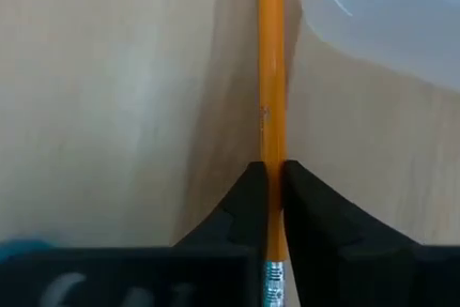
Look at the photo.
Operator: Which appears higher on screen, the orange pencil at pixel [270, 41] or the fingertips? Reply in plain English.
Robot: In the camera image, the orange pencil at pixel [270, 41] appears higher than the fingertips.
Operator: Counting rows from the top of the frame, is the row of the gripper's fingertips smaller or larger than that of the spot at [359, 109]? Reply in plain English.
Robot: The row number is larger for the gripper's fingertips.
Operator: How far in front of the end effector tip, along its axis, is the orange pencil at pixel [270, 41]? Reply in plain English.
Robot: Looking down the gripper's axis, the fingertips are behind the orange pencil at pixel [270, 41] by 0.8 centimetres.
